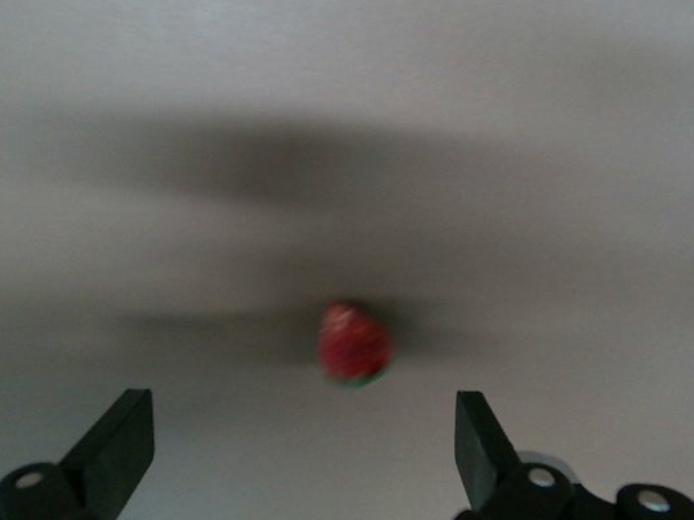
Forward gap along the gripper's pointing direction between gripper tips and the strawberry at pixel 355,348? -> ~5.7 centimetres
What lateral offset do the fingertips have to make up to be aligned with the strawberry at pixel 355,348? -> Right by 1.8 centimetres
